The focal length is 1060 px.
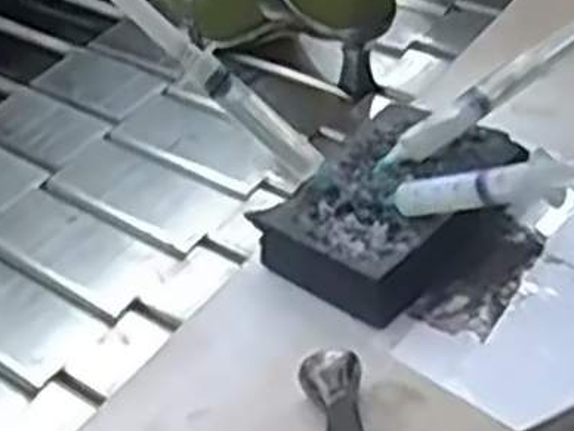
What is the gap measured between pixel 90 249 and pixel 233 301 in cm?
14.3

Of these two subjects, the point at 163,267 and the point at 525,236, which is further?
the point at 163,267

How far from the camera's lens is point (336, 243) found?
0.524 m

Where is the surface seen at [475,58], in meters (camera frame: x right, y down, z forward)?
(0.125, -0.105, 0.721)

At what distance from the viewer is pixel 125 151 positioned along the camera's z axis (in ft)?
2.392

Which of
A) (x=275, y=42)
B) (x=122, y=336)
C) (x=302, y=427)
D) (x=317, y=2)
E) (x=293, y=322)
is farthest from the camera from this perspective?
(x=275, y=42)

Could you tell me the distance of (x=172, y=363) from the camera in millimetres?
521

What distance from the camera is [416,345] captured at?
0.513m

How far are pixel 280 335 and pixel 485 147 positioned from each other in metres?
0.152

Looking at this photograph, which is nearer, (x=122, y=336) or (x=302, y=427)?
(x=302, y=427)

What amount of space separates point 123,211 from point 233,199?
0.071 meters

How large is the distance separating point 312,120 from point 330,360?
32.9 cm

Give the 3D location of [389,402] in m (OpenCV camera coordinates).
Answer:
(0.046, 0.084, 0.491)

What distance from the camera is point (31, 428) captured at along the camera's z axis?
55.0 cm

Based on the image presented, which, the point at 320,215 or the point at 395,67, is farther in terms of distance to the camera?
the point at 395,67

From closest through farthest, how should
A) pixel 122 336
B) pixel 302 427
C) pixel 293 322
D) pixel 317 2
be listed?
1. pixel 302 427
2. pixel 293 322
3. pixel 122 336
4. pixel 317 2

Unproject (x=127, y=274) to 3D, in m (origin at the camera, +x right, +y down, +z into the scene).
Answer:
(-0.095, 0.036, 0.634)

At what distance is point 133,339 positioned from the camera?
0.593 meters

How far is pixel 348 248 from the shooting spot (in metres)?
0.523

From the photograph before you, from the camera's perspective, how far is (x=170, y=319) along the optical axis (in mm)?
604

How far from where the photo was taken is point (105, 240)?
2.163 feet

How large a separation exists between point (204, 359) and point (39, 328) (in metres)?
0.133

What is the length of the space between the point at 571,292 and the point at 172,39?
23.1 centimetres
